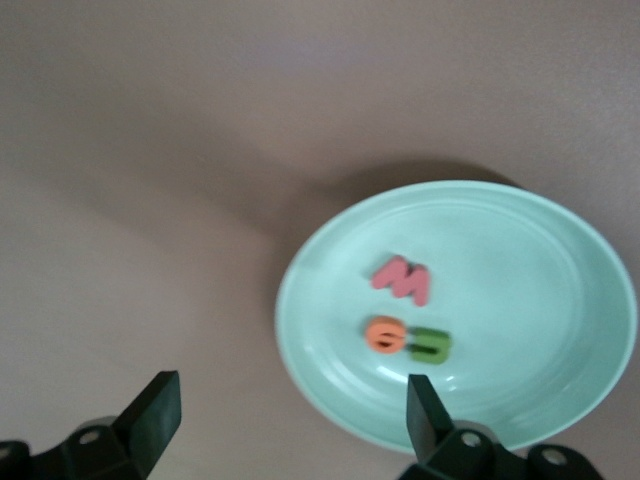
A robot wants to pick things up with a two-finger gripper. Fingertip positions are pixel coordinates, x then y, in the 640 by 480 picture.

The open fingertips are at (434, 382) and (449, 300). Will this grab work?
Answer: Yes

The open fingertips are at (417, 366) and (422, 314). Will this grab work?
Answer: Yes

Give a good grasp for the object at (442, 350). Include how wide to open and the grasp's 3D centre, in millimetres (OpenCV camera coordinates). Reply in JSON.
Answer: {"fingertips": [[429, 369], [441, 314]], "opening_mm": 47, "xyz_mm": [74, 66, 253]}

